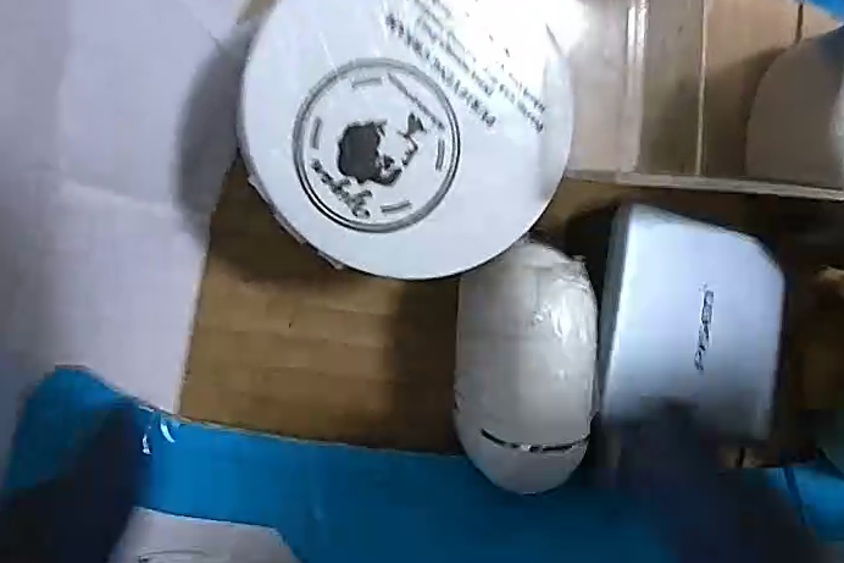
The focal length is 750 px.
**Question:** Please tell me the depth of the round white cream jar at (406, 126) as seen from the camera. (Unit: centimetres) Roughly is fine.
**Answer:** Roughly 14 cm from the viewpoint.

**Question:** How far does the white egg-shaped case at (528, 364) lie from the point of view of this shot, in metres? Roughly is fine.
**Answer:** 0.15 m from the camera.

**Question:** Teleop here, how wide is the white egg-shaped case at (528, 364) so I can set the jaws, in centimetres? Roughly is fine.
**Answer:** I'd put it at 3 cm.

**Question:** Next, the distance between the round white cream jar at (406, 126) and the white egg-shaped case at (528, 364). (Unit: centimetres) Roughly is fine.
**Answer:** They're about 6 cm apart.

